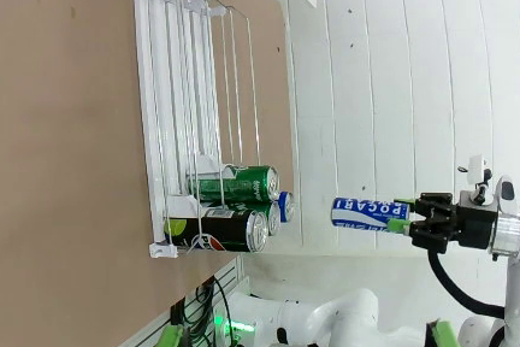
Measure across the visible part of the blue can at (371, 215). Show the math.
Real size ≈ 12.8 cm
Edges: (331, 212), (407, 218)
Size in pixels = √((407 − 331)² + (218 − 212)²) = 76 px
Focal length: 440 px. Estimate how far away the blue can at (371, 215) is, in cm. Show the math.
Distance from the camera = focal length × real size ÷ size in pixels = 440 × 12.8 ÷ 76 = 74.1 cm
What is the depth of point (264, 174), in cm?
61.0
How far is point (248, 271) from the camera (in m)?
2.42
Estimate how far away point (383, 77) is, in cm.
192.6
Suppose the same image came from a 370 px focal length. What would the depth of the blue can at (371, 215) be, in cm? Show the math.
Distance from the camera = focal length × real size ÷ size in pixels = 370 × 12.8 ÷ 76 = 62.3 cm
